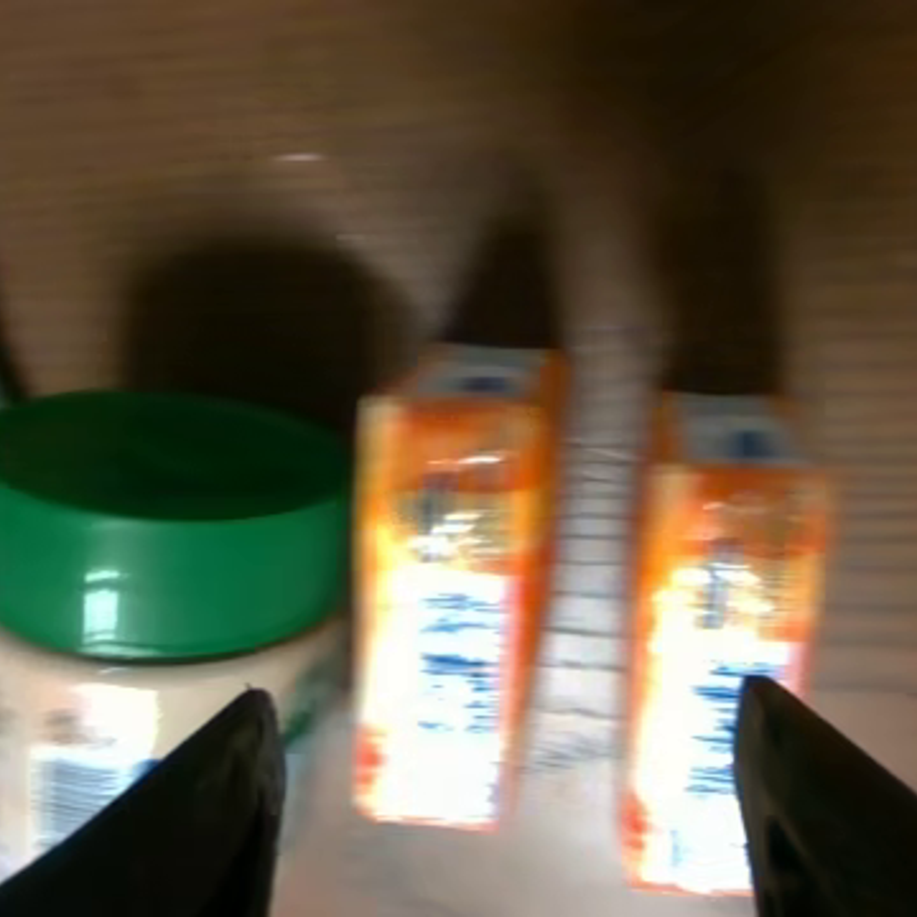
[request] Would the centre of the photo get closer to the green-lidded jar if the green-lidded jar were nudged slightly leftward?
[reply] no
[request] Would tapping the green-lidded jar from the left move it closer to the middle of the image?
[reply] yes
